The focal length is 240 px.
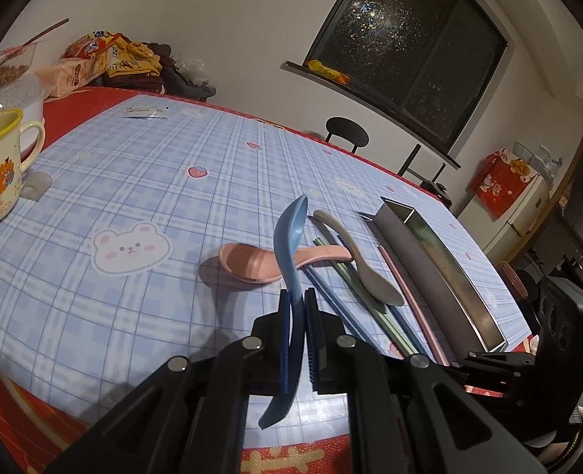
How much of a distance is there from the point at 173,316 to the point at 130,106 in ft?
1.496

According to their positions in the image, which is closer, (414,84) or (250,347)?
(250,347)

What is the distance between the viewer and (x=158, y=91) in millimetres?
604

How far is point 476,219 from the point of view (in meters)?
1.564

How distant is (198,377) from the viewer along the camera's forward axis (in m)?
0.066

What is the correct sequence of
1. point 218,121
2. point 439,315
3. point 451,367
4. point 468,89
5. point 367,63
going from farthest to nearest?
point 468,89 → point 367,63 → point 218,121 → point 439,315 → point 451,367

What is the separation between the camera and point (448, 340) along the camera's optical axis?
217 mm

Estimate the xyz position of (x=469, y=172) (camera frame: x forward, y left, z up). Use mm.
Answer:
(1616, -1584, 583)

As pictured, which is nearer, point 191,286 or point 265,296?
point 191,286

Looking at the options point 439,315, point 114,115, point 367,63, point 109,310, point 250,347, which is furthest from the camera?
point 367,63

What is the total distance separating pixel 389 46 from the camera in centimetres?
103.6

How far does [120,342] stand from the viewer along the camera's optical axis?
10.3 cm

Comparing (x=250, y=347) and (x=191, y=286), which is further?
(x=191, y=286)

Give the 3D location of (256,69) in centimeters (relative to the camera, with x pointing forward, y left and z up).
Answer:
(100.7, 18.6, 87.6)

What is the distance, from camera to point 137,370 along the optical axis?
0.318ft

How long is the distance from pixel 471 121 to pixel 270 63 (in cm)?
163.4

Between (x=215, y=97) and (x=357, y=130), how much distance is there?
2.550 feet

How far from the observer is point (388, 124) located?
131.4 centimetres

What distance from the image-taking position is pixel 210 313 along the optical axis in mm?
147

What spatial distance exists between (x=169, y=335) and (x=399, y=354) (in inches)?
7.40

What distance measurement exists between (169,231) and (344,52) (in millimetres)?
1457

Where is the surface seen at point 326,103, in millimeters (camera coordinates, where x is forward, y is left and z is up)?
(1193, -195, 758)
